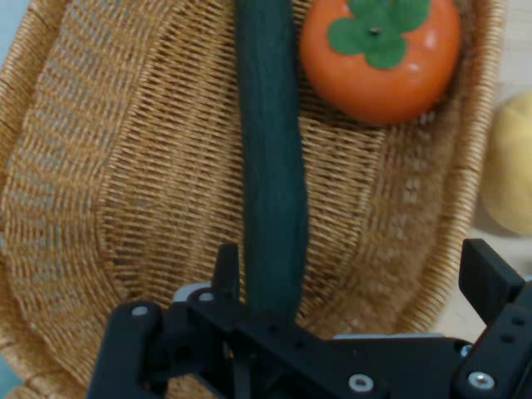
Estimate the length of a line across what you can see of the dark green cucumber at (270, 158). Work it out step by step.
Real size ≈ 3.3 cm
Opposite edges: (244, 159), (302, 157)
Apparent size = sqrt((302 - 244)^2 + (159 - 157)^2) = 58 px
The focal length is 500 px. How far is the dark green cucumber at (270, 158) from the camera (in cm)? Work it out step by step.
Depth = focal length * real size / apparent size = 500 * 3.3 / 58 = 28.4 cm
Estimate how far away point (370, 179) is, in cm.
31.6
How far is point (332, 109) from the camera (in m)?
0.330
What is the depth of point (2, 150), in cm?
29.0
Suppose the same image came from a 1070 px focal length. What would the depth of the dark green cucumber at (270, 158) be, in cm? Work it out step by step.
Depth = focal length * real size / apparent size = 1070 * 3.3 / 58 = 60.9 cm
